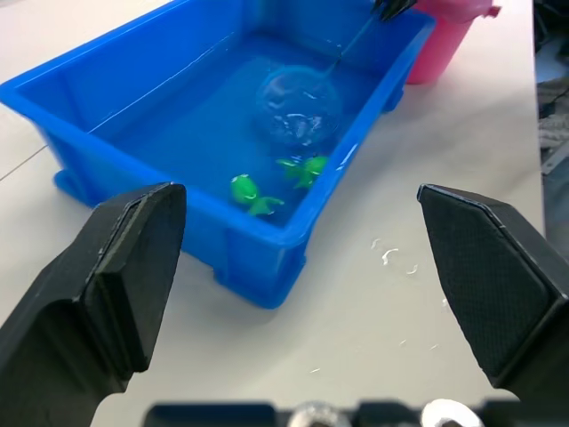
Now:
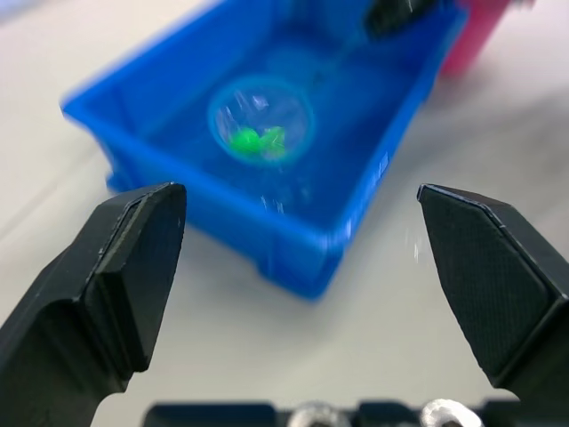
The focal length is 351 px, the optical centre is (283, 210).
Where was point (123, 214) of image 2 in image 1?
on the gripper
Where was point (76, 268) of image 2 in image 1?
on the gripper
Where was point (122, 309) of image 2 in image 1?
on the gripper
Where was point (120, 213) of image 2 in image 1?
on the gripper
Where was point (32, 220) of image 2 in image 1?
out of view
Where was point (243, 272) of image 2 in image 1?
[198, 277]
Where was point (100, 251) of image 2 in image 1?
on the gripper
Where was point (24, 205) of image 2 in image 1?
out of view
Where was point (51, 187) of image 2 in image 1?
out of view
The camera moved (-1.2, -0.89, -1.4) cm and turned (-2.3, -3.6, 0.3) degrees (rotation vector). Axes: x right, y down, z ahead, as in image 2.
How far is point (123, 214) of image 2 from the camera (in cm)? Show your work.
Match in image 1: it moves with the camera, so can't triangulate
Estimated depth ≈ 6.8 cm
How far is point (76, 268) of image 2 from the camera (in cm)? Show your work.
Match in image 1: it moves with the camera, so can't triangulate
Estimated depth ≈ 5.7 cm
